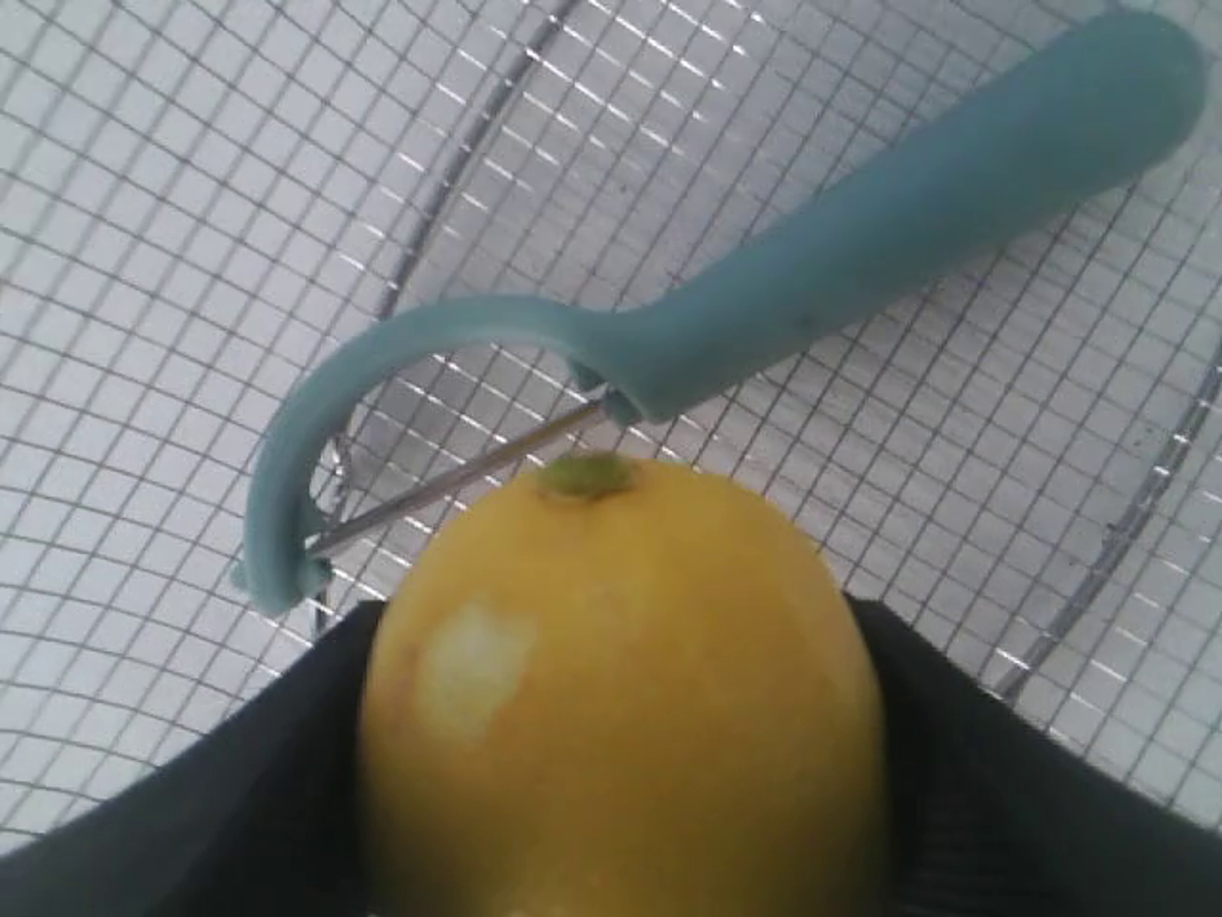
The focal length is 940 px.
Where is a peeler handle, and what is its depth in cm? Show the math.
Position in the image: (1100, 104)
Endpoints: (624, 406), (1195, 44)
Size in the image = sqrt((1195 - 624)^2 + (406 - 44)^2) = 676 px
Physical size: about 10.4 cm
Depth = focal length * physical size / size in the image = 940 * 10.4 / 676 = 14.5 cm
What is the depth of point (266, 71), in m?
0.163
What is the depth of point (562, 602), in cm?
8.4
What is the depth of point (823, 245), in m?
0.151
